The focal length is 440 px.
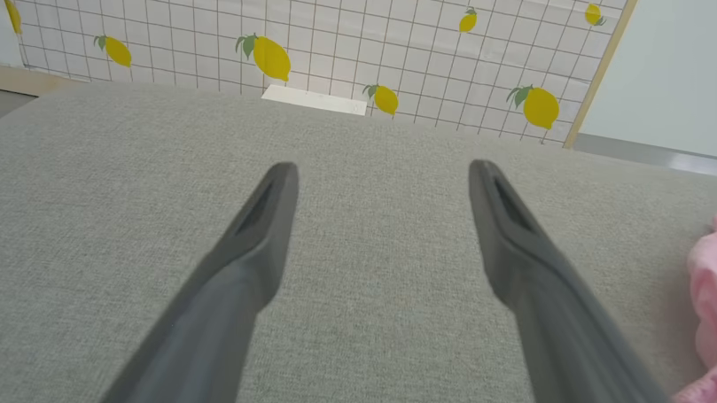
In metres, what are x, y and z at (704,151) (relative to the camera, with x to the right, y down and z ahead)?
(0.908, -0.131, 1.103)

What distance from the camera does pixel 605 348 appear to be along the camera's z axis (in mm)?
64

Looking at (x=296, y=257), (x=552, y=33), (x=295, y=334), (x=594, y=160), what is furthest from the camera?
(x=552, y=33)

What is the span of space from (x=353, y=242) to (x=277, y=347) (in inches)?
3.23

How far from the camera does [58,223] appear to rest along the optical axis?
0.864 ft

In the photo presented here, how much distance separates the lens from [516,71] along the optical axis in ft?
2.813

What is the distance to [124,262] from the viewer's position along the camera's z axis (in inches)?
9.67

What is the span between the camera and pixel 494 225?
0.088 meters

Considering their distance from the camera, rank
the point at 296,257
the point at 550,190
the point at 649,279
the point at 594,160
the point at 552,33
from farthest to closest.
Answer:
the point at 552,33
the point at 594,160
the point at 550,190
the point at 649,279
the point at 296,257

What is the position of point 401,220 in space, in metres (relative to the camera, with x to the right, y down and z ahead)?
(0.028, 0.012, 0.298)

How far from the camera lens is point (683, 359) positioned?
0.241 m

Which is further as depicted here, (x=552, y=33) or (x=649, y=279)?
(x=552, y=33)

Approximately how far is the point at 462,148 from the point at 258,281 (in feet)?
1.130

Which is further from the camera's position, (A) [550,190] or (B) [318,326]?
(A) [550,190]

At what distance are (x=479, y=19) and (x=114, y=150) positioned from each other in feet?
2.314

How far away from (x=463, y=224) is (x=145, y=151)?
243 mm

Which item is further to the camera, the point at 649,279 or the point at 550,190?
the point at 550,190

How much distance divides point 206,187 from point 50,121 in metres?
0.174

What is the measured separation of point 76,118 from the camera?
36.4 centimetres

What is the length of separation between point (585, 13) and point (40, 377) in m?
0.922

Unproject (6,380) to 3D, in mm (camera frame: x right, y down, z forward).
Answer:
(-150, 77, 192)

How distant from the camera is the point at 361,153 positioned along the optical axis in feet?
1.193

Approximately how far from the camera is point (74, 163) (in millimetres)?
311
